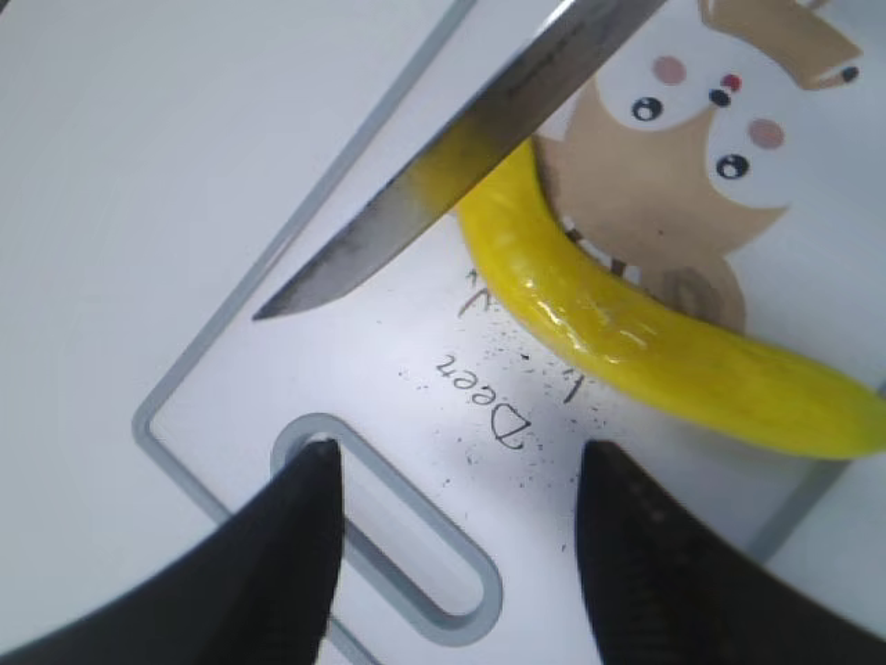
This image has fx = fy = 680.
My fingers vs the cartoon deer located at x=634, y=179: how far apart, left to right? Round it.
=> right: 3 inches
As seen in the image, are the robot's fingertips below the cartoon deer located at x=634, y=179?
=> yes
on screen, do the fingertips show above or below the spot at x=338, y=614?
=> above
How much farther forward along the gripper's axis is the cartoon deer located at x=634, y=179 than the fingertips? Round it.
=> 7 inches
